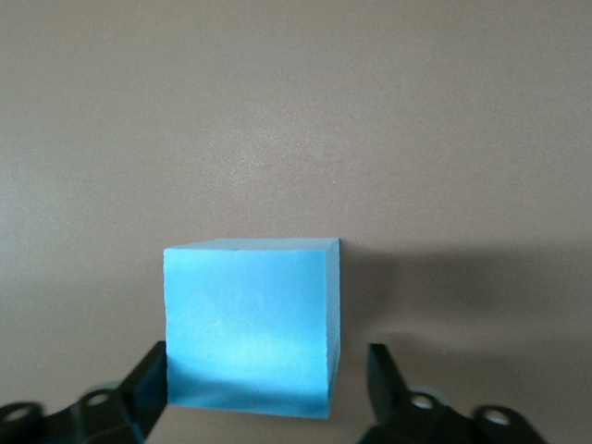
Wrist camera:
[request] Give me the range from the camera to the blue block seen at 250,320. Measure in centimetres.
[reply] 12.3
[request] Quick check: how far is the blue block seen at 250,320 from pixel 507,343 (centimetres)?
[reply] 12.5
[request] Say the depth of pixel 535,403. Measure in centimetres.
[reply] 16.5
